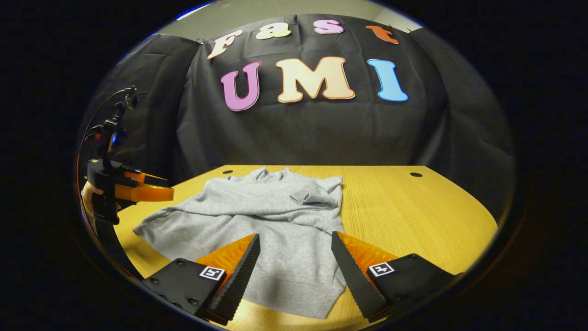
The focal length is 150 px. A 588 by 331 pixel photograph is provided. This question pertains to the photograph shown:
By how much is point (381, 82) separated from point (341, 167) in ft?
1.83

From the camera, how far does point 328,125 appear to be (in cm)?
66.7

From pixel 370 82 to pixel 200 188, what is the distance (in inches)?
37.45

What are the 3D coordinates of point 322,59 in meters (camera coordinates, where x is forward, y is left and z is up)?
(0.546, -0.140, 0.648)

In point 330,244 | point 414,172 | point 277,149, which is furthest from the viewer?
point 277,149

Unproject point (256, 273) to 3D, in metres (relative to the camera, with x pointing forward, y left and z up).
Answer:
(0.143, 0.051, -0.155)

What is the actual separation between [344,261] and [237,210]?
0.26m

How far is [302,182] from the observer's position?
48.0 centimetres

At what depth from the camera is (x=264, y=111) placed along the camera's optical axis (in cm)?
71.0

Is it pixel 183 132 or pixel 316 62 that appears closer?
pixel 316 62

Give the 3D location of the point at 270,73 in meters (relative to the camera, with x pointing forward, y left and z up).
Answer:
(0.627, 0.132, 0.582)

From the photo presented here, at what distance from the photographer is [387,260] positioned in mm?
74

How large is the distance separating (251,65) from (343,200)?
2.933ft

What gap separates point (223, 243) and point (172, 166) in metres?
1.04

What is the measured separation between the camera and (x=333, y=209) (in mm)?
291

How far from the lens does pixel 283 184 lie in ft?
1.49

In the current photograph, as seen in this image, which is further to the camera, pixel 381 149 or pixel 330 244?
pixel 381 149

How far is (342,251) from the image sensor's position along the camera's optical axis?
0.11 m

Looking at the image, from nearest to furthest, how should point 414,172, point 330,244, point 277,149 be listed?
point 330,244, point 414,172, point 277,149

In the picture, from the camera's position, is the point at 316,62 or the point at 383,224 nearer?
the point at 383,224

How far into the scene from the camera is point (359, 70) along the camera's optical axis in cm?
53.2

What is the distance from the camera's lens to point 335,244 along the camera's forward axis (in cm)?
13.2

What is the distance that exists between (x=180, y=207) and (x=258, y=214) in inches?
9.12
